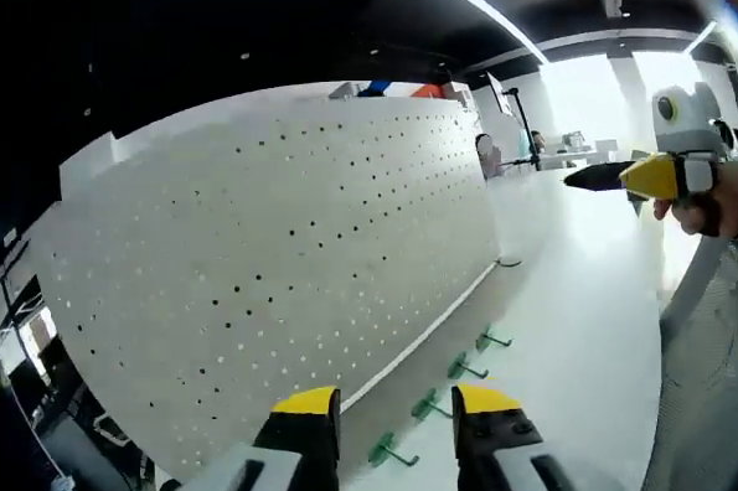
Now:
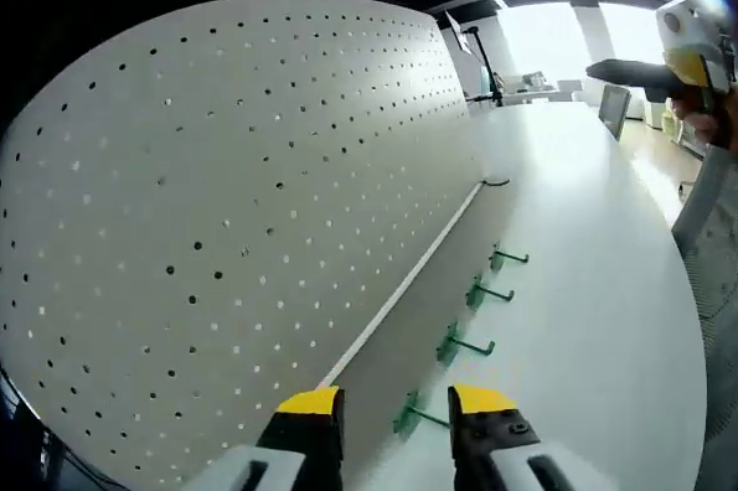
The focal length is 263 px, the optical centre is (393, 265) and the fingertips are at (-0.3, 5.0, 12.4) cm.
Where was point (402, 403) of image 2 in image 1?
[377, 441]
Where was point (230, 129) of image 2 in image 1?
[272, 205]
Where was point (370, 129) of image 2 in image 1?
[394, 204]
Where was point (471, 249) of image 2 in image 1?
[465, 331]
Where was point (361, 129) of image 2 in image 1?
[387, 204]
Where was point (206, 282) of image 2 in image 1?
[239, 315]
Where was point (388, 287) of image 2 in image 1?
[388, 353]
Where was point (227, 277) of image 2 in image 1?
[255, 315]
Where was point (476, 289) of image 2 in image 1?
[458, 366]
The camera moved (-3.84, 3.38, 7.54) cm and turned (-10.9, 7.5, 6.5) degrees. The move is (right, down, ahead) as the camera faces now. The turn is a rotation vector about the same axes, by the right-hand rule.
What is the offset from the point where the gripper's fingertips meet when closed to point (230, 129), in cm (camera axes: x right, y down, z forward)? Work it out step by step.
In image 1: (272, 205)
Lens distortion: too large to triangulate
Estimated depth ≈ 14.1 cm
Right of the camera ≈ -11.5 cm
Down from the camera ≈ -9.6 cm
From the fingertips = (right, down, depth) − fingertips = (-11.5, -9.6, 14.1) − (-0.3, 5.0, 12.4) = (-11.2, -14.6, 1.7) cm
Between the fingers? no
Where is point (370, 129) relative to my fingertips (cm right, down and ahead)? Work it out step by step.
In image 1: (394, 204)
Lens distortion: too large to triangulate
Estimated depth ≈ 24.7 cm
Right of the camera ≈ -2.4 cm
Down from the camera ≈ -14.2 cm
From the fingertips = (right, down, depth) − fingertips = (-2.4, -14.2, 24.7) − (-0.3, 5.0, 12.4) = (-2.1, -19.2, 12.3) cm
Between the fingers? no
